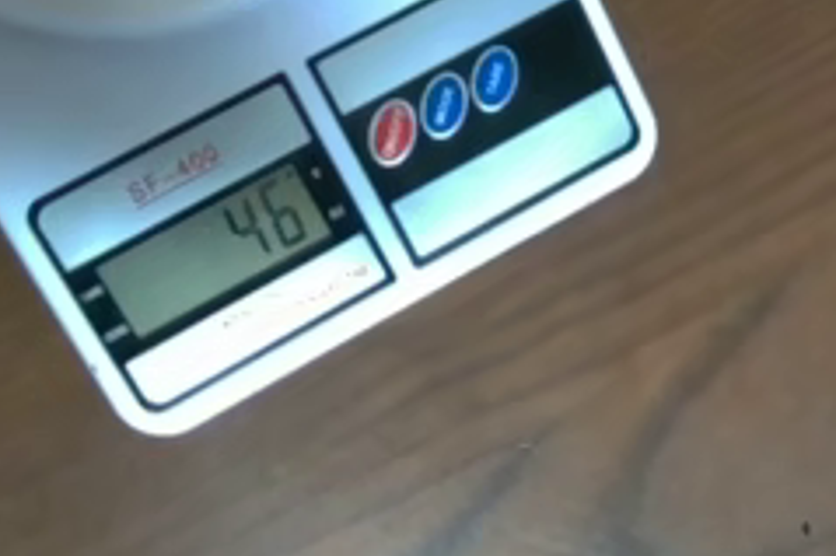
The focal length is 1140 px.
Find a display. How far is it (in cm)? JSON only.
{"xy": [260, 225], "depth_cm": 27.0}
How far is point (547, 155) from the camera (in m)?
0.285
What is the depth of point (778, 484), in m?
0.317
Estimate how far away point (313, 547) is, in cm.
29.2
